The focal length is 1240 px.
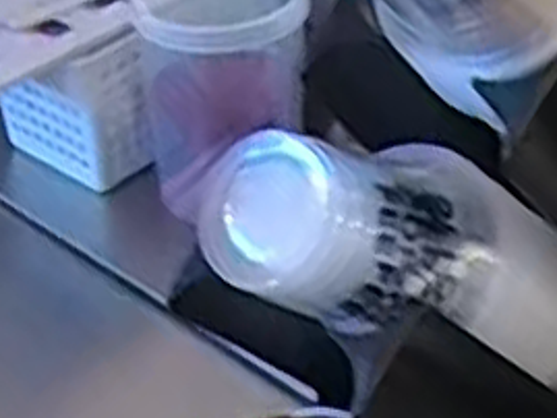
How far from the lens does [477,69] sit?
469 millimetres

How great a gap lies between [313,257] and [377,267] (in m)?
0.029

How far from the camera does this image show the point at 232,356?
3.433ft

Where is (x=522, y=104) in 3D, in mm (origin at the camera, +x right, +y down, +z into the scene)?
(87, -37, 455)

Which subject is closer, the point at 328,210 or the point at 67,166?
the point at 328,210

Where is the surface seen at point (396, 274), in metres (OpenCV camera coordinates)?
(0.044, 0.024, 0.469)

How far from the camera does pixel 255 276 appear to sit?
0.451 meters

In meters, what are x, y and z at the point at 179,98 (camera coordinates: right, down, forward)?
(-0.073, -0.082, 0.913)

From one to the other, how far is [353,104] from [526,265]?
9.9cm

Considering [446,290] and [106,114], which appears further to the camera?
[106,114]

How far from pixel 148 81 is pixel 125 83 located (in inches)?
0.67

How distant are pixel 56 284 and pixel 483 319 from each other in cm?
62.0

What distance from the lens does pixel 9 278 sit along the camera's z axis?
3.555 ft

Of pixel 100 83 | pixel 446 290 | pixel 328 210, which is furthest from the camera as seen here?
pixel 100 83

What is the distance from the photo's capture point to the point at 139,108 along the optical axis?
2.976 ft

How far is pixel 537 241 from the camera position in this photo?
1.714 feet

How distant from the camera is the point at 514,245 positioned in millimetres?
517

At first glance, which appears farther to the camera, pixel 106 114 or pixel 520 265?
pixel 106 114

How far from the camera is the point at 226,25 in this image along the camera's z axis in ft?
2.911

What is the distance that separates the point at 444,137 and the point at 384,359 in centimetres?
12.9

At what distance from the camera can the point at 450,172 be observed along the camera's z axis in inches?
20.58

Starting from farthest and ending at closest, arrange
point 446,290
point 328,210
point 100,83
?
point 100,83 → point 446,290 → point 328,210

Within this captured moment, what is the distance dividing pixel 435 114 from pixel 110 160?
440 millimetres
